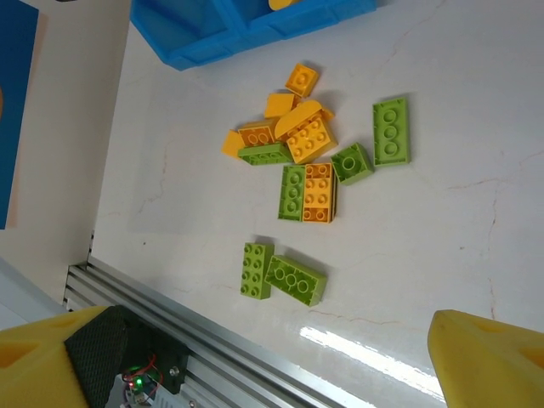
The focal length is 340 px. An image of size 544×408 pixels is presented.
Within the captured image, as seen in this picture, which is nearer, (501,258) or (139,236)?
(501,258)

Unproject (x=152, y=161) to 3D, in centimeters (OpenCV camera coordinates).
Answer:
(-20.3, -7.4, 57.4)

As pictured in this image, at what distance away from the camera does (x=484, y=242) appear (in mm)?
276

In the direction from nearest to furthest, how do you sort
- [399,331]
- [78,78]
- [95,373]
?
[95,373]
[399,331]
[78,78]

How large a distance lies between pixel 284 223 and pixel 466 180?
0.19 metres

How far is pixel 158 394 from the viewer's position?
511 millimetres

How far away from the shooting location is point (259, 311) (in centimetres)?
40.9

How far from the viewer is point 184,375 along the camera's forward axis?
48.0cm

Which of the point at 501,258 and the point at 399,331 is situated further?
the point at 399,331

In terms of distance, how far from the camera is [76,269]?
2.340 ft

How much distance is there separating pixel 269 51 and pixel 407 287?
33.1cm

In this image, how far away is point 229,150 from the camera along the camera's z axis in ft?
1.41

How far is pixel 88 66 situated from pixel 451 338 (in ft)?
2.71

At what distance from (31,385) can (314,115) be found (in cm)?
33.6

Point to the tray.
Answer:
(195, 38)

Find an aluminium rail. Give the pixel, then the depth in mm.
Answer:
[169, 314], 517 mm

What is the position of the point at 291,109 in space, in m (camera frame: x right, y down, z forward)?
(0.025, -0.111, 0.390)

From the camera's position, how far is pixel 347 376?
337mm

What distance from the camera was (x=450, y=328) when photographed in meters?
0.08
